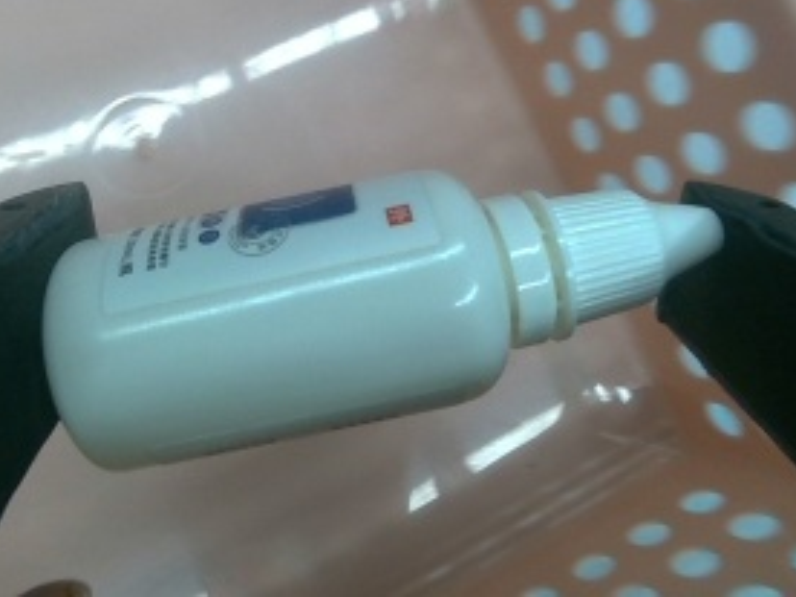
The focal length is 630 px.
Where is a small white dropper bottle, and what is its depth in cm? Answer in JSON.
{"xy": [318, 298], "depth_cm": 7.1}
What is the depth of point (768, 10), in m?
0.097
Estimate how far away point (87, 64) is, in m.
0.159
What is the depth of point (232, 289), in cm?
7.2
